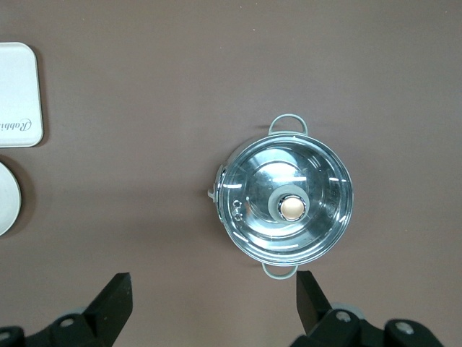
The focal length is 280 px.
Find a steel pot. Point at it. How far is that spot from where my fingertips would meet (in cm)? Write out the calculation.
Where the fingertips would meet: at (214, 276), depth ≈ 16.4 cm
Steel pot: at (281, 194), depth ≈ 45.7 cm
Ahead = object depth − fingertip depth = 45.7 − 16.4 = 29.3 cm
Right of the fingertips ≈ 9.1 cm
Down from the fingertips ≈ -2.7 cm
Straight-line distance = √(ahead² + right² + down²) = √(29.3² + 9.1² + (-2.7)²) = 30.8 cm
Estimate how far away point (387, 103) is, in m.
0.61
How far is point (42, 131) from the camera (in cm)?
60.8
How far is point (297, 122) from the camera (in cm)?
61.4
